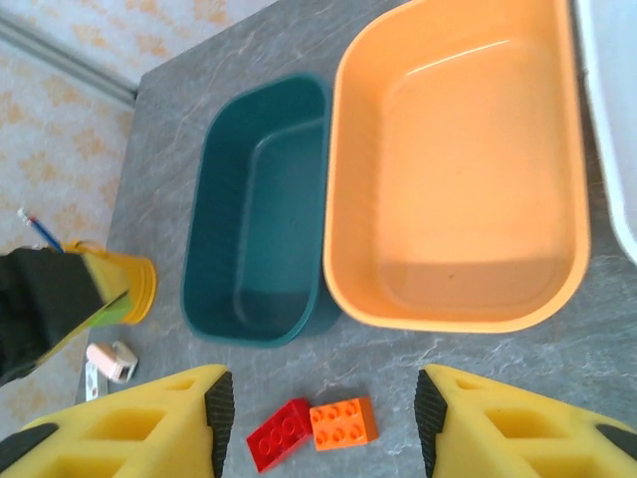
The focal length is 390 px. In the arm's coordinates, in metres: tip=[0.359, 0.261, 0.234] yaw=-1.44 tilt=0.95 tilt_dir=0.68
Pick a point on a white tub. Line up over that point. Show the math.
White tub: at (622, 100)
Going straight down, the gripper lands at: (512, 368)
Gap right in the picture: about 0.091 m
Gap up in the picture: about 0.166 m
Picture right, in the arm's axes = (cos(yaw), sin(yaw)) = (cos(-1.44), sin(-1.44)) = (0.130, -0.991)
Picture up, in the arm's axes = (-sin(yaw), cos(yaw)) = (0.991, 0.130)
Move = gap right * picture right + gap up * picture up = 0.091 * (0.130, -0.991) + 0.166 * (0.991, 0.130) = (0.176, -0.069) m
Goal = tip + move = (0.359, 0.261) + (0.176, -0.069) = (0.535, 0.192) m
Distance to move = sqrt(0.176^2 + (-0.069)^2) = 0.189 m
Lined up before moving (within 0.02 m)? 0.189 >= 0.02, so no
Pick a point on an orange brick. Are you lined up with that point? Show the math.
Orange brick: at (343, 423)
Going straight down, the gripper lands at: (512, 368)
Gap right in the picture: about -0.121 m
Gap up in the picture: about -0.042 m
Picture right, in the arm's axes = (cos(yaw), sin(yaw)) = (cos(-1.44), sin(-1.44)) = (0.130, -0.991)
Picture up, in the arm's axes = (-sin(yaw), cos(yaw)) = (0.991, 0.130)
Move = gap right * picture right + gap up * picture up = -0.121 * (0.130, -0.991) + (-0.042) * (0.991, 0.130) = (-0.057, 0.114) m
Goal = tip + move = (0.359, 0.261) + (-0.057, 0.114) = (0.302, 0.375) m
Distance to move = sqrt((-0.057)^2 + 0.114^2) = 0.127 m
Lined up (within 0.02 m)? 0.127 >= 0.02, so no
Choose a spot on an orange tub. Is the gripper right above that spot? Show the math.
Orange tub: at (458, 169)
Going straight down, the gripper lands at: (512, 368)
Gap right in the picture: about -0.019 m
Gap up in the picture: about 0.149 m
Picture right, in the arm's axes = (cos(yaw), sin(yaw)) = (cos(-1.44), sin(-1.44)) = (0.130, -0.991)
Picture up, in the arm's axes = (-sin(yaw), cos(yaw)) = (0.991, 0.130)
Move = gap right * picture right + gap up * picture up = -0.019 * (0.130, -0.991) + 0.149 * (0.991, 0.130) = (0.145, 0.038) m
Goal = tip + move = (0.359, 0.261) + (0.145, 0.038) = (0.504, 0.299) m
Distance to move = sqrt(0.145^2 + 0.038^2) = 0.150 m
Lined up (within 0.02 m)? 0.150 >= 0.02, so no
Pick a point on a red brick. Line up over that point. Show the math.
Red brick: at (279, 433)
Going straight down, the gripper lands at: (512, 368)
Gap right in the picture: about -0.189 m
Gap up in the picture: about -0.056 m
Picture right, in the arm's axes = (cos(yaw), sin(yaw)) = (cos(-1.44), sin(-1.44)) = (0.130, -0.991)
Picture up, in the arm's axes = (-sin(yaw), cos(yaw)) = (0.991, 0.130)
Move = gap right * picture right + gap up * picture up = -0.189 * (0.130, -0.991) + (-0.056) * (0.991, 0.130) = (-0.080, 0.180) m
Goal = tip + move = (0.359, 0.261) + (-0.080, 0.180) = (0.279, 0.441) m
Distance to move = sqrt((-0.080)^2 + 0.180^2) = 0.197 m
Lined up before moving (within 0.02 m)? 0.197 >= 0.02, so no
